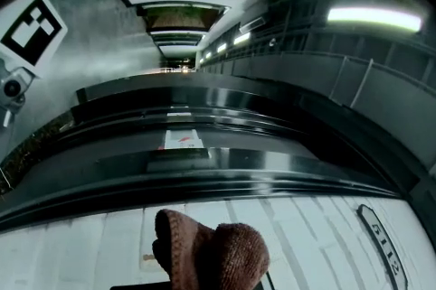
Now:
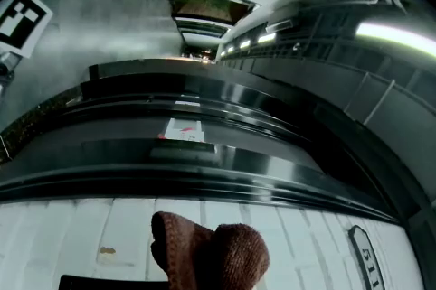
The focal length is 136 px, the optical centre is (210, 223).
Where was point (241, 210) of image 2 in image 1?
[263, 204]
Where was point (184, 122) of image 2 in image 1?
[181, 132]
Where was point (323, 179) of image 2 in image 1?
[322, 165]
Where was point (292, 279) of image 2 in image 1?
[319, 258]
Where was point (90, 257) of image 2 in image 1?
[131, 266]
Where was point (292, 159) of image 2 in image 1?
[287, 151]
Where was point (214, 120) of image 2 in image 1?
[205, 126]
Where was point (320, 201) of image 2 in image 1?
[324, 186]
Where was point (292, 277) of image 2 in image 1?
[319, 256]
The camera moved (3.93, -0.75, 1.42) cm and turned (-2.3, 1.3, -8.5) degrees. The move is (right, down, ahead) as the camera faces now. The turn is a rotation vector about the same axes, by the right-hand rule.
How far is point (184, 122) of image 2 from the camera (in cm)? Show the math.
Match in image 1: (181, 132)
Lens distortion: too large to triangulate
Depth ≈ 77.4 cm
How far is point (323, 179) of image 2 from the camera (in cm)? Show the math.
Match in image 1: (322, 165)
Lens distortion: too large to triangulate
Depth ≈ 25.3 cm
